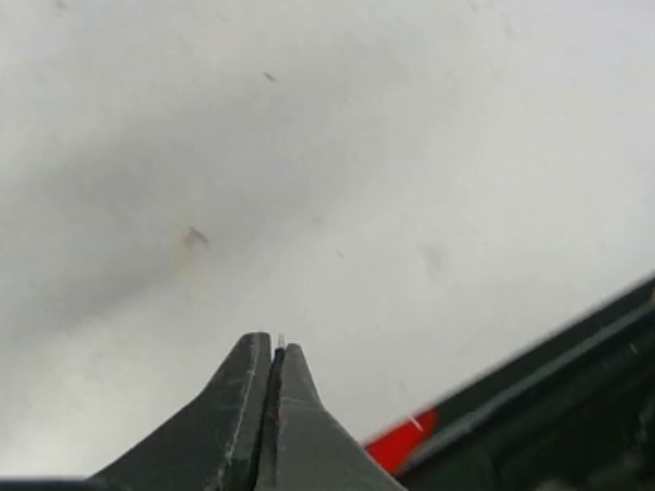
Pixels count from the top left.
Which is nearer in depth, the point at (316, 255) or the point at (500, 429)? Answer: The point at (316, 255), it seems.
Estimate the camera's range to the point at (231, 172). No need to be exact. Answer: I'd estimate 25cm.
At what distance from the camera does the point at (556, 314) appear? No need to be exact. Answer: 32cm from the camera.
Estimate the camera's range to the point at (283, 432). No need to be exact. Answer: The camera is 9cm from the point at (283, 432).
